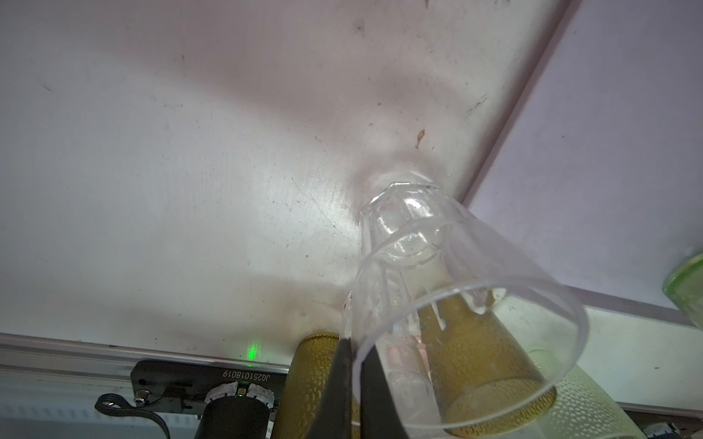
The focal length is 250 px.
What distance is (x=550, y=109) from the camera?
142 millimetres

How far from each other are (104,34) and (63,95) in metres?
0.040

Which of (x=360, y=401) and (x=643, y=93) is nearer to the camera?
(x=360, y=401)

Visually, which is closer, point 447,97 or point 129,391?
point 447,97

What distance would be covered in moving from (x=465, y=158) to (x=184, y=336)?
0.882 feet

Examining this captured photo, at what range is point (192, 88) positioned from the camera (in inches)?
5.04

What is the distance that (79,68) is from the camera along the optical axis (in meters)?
0.121

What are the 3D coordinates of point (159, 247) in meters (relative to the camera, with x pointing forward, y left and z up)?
(0.173, 0.137, -0.021)

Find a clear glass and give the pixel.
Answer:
(456, 281)

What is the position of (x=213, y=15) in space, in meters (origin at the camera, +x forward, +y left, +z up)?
(0.115, 0.065, 0.088)

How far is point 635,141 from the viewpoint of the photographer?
0.154 metres

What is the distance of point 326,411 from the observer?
0.201ft

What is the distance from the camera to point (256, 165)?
0.491ft

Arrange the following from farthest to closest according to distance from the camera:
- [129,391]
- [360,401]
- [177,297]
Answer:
[129,391] > [177,297] > [360,401]

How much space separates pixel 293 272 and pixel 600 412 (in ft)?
0.899

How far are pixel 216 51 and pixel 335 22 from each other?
60 mm

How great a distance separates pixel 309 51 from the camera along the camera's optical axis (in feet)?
0.405

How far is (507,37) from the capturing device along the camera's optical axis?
0.126 m
